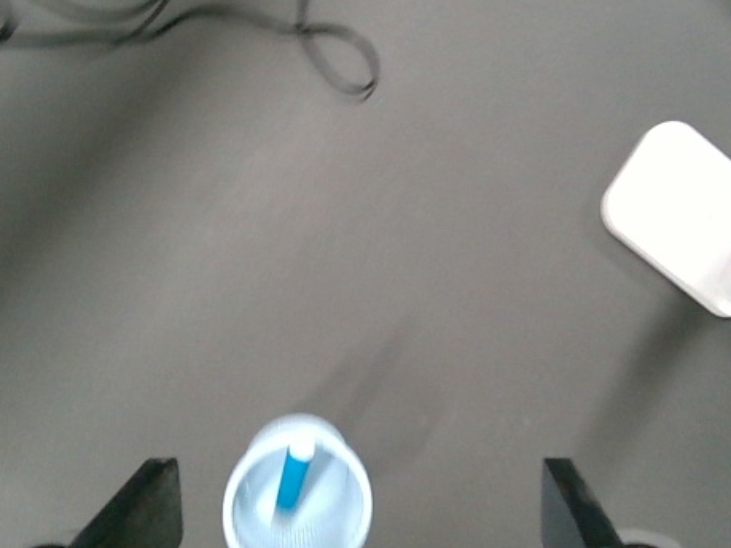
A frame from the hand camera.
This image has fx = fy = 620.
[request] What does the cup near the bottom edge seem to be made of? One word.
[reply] Plastic
[request] Which is at less depth: the spot at column 11, row 338 or the blue marker near column 297, row 478?
[reply] The blue marker near column 297, row 478
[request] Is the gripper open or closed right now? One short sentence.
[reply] The gripper is open, with a wide gap between its two fingers.
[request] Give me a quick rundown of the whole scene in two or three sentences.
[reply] A plain grey surface with a pale cup near the bottom edge, holding a blue and white marker-like stick. A white object with rounded corners is cut off at the right edge, and dark cables loop across the top left. Two dark gripper fingers show at the bottom, and there are soft shadows on the surface.
